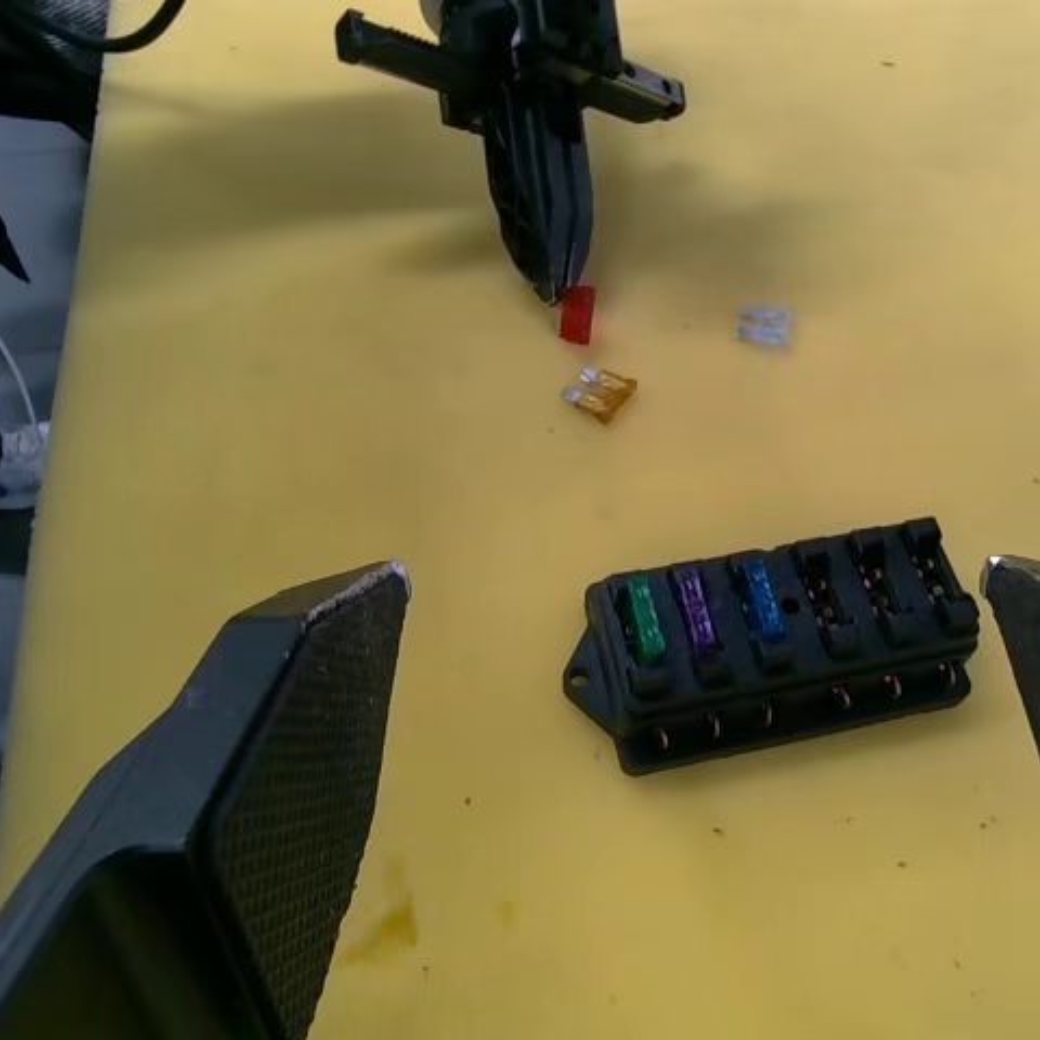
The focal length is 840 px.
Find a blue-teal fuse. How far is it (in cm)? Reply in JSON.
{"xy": [765, 616], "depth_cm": 20.0}
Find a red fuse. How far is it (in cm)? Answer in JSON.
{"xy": [577, 302], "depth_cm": 27.1}
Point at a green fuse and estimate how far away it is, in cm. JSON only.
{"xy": [640, 601], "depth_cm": 19.9}
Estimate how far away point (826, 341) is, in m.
0.280
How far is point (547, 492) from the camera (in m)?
0.248
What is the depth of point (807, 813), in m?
0.206
